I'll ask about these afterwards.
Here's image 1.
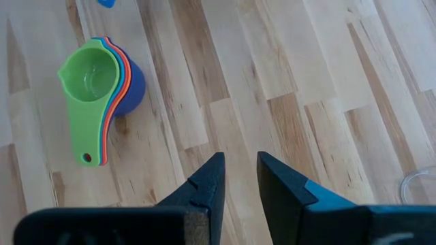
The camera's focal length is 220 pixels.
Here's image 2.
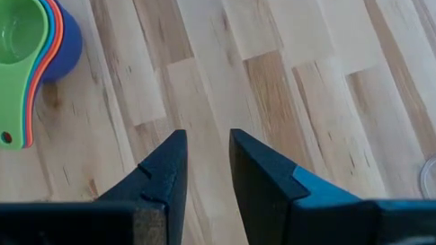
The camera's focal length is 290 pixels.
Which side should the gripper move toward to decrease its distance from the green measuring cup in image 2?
left
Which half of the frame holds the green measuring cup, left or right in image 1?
left
